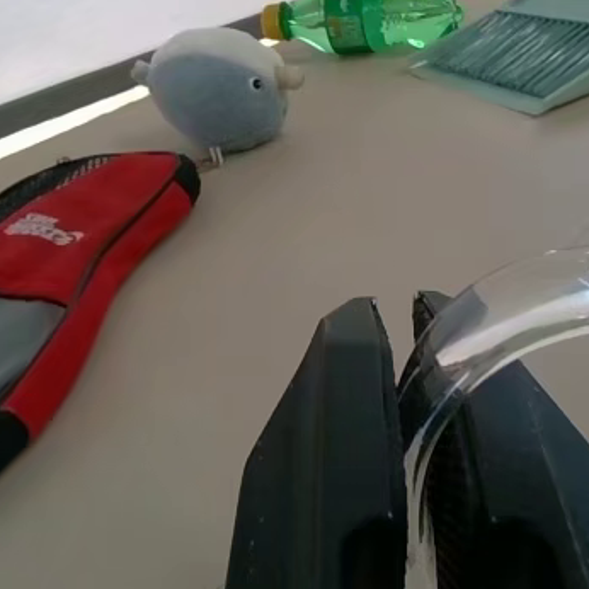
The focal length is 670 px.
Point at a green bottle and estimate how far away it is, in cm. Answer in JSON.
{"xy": [368, 11], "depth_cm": 52.6}
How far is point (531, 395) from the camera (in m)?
0.071
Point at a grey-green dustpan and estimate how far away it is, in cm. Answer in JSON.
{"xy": [572, 36], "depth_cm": 42.1}
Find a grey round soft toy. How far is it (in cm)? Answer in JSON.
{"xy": [220, 85], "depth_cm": 38.1}
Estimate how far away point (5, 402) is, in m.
0.207
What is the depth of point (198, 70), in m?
0.379
